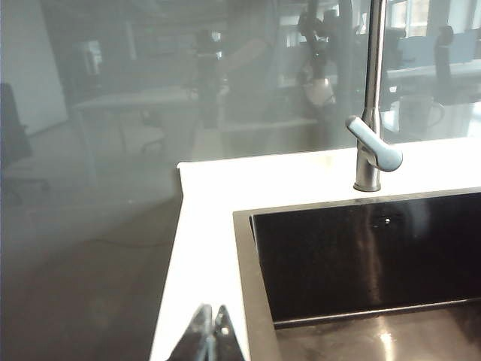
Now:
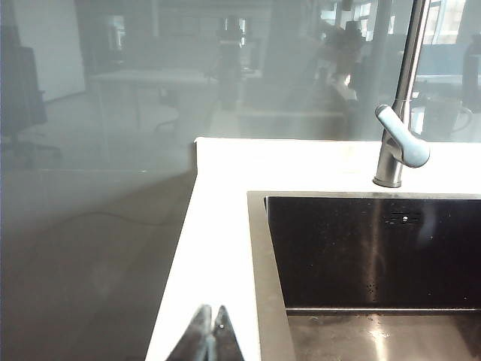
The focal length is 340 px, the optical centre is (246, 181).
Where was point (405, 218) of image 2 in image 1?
[387, 220]
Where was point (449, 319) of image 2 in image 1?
[442, 312]
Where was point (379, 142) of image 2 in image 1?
[354, 148]
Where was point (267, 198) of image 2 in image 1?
[253, 216]
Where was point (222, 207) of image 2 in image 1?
[210, 231]
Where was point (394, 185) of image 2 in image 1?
[374, 189]
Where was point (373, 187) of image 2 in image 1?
[355, 193]
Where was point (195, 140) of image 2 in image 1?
[178, 165]
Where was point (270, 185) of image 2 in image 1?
[254, 203]
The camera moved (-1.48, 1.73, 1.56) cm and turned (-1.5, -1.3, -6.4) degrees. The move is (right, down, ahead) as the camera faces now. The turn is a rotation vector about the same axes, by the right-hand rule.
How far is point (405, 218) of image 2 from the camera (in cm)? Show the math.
In image 1: (387, 220)
Lens distortion: small
With the camera's turn undone = (387, 220) rotated by (1.5, 1.3, 6.4) degrees = (391, 227)
Disparity in x = 391 - 405 = -14 px
Pixels from centre = 391 - 246 = 145 px
Depth = (focal length * move right - pixels from centre * move ahead) / disparity = (340 * (-1.48) - 145 * 1.56) / (-14) = (-503.2 - 226.2) / (-14) = -729.4 / (-14) = 52.1 cm
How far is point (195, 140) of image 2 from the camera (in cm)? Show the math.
In image 1: (178, 165)
Lens distortion: small
With the camera's turn undone = (178, 165) rotated by (1.5, 1.3, 6.4) degrees = (189, 149)
Disparity in y = 149 - 140 = 9 px, too small to triangulate
Estimated depth ≈ 62.8 cm
